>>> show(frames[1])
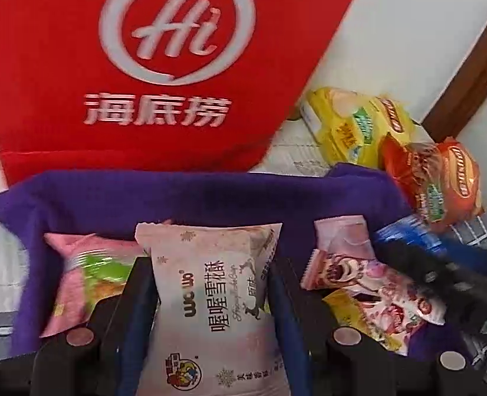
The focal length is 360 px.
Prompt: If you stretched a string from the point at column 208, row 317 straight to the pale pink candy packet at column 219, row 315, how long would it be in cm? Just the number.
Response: 0.3

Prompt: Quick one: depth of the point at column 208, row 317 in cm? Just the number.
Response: 9.9

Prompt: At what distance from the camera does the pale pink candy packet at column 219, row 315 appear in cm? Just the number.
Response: 10.0

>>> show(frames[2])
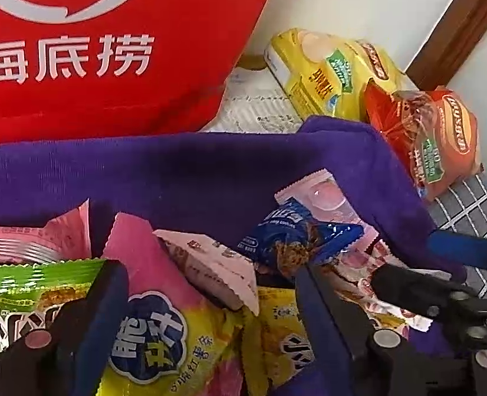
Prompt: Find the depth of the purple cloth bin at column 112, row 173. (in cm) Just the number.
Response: 20.8

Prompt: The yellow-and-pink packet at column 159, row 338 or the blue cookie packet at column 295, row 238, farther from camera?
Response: blue cookie packet

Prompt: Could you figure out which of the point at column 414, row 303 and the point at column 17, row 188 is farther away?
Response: point at column 17, row 188

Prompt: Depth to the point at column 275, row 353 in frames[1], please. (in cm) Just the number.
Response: 10.4

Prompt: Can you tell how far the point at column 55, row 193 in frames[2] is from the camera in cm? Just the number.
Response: 19.2

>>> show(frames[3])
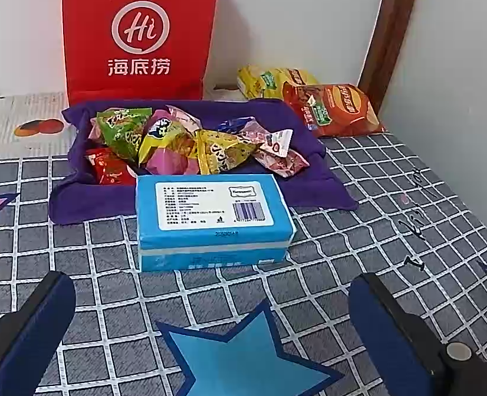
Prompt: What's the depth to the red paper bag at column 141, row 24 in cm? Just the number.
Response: 46.5

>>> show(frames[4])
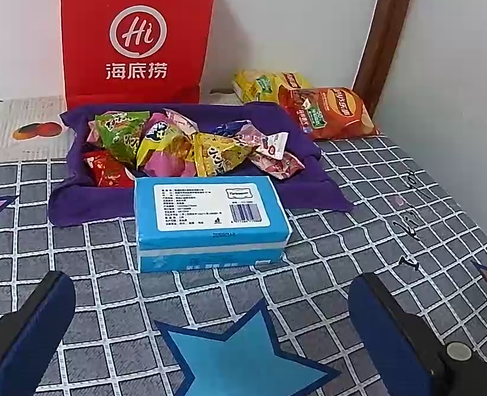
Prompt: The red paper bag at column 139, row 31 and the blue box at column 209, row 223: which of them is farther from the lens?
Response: red paper bag

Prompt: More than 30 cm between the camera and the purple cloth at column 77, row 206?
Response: yes

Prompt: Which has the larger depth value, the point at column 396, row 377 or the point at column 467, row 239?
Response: point at column 467, row 239

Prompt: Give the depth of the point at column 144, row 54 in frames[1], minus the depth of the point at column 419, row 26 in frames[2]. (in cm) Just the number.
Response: -30.2

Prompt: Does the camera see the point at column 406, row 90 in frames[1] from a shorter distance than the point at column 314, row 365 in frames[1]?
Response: no

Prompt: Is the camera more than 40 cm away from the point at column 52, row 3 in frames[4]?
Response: yes

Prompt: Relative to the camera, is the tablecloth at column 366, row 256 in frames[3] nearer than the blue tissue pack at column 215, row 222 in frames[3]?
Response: no

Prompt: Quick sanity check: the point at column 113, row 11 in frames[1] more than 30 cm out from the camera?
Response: no

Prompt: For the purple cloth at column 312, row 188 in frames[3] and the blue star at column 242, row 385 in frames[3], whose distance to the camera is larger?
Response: purple cloth

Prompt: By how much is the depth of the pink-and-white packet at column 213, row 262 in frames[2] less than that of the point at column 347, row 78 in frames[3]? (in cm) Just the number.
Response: 70.1

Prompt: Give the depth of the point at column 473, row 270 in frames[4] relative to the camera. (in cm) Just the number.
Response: 45.5

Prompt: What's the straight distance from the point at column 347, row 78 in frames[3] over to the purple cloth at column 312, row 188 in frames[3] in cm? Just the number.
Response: 51.6

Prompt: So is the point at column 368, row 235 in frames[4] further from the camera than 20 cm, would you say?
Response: yes

